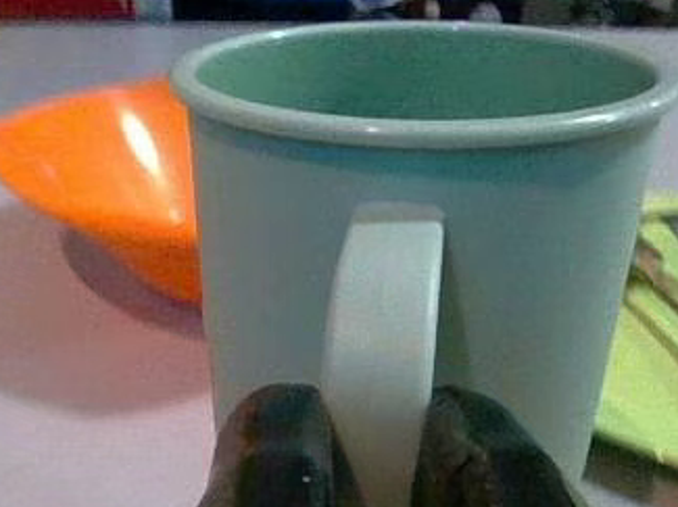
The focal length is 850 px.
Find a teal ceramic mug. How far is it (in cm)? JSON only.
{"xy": [420, 188], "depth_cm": 11.3}
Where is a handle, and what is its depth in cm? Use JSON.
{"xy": [378, 359], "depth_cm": 9.2}
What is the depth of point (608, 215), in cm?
12.8
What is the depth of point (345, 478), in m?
0.092
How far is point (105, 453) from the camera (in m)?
0.242
